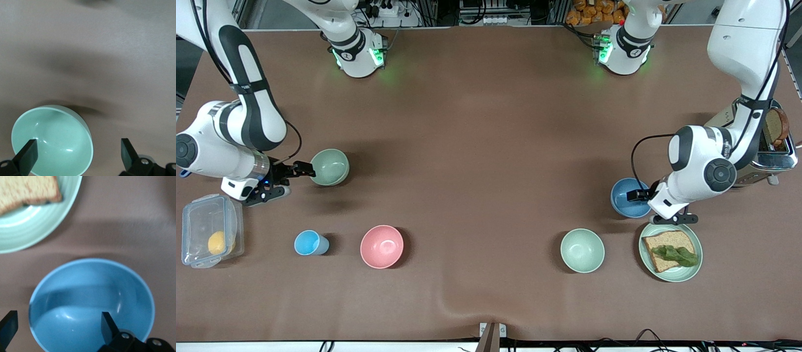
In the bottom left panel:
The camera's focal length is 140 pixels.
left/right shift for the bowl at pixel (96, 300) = Right: 2 inches.
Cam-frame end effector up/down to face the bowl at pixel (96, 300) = Up.
